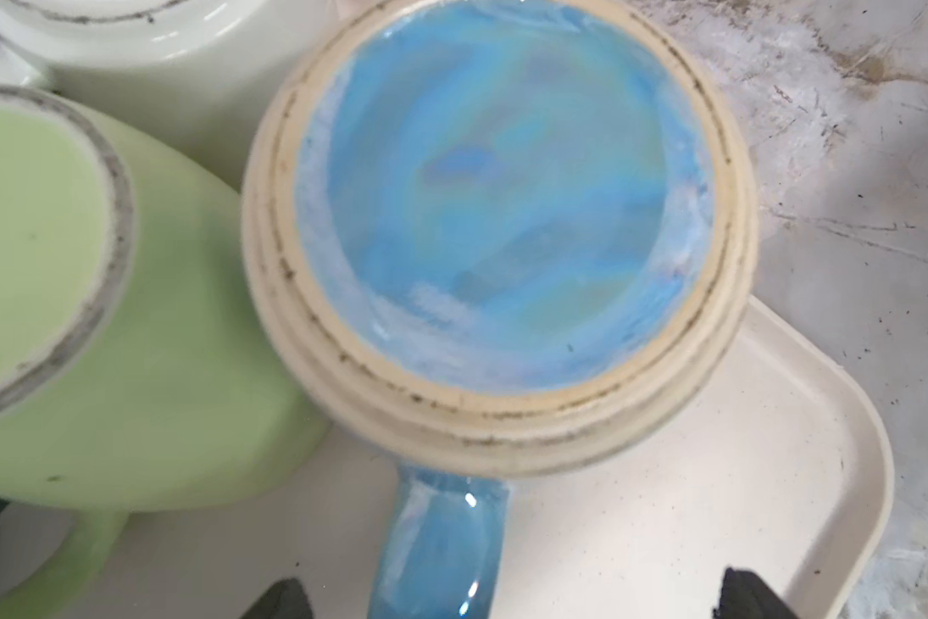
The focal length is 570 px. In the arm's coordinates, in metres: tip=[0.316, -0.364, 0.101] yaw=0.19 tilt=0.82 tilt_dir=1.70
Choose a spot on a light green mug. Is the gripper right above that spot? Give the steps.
Light green mug: pixel (7, 336)
Spot straight below the gripper: (502, 557)
Gap right in the picture: about -0.079 m
Gap up in the picture: about 0.038 m
Picture right, in the arm's axes = (cos(yaw), sin(yaw)) = (cos(0.19), sin(0.19)) = (0.982, 0.189)
Picture up, in the arm's axes = (-sin(yaw), cos(yaw)) = (-0.189, 0.982)
Move = gap right * picture right + gap up * picture up = -0.079 * (0.982, 0.189) + 0.038 * (-0.189, 0.982) = (-0.085, 0.022) m
Goal = tip + move = (0.316, -0.364) + (-0.085, 0.022) = (0.231, -0.342) m
Distance to move = sqrt((-0.085)^2 + 0.022^2) = 0.088 m
Lined up (within 0.02 m)? 0.088 >= 0.02, so no
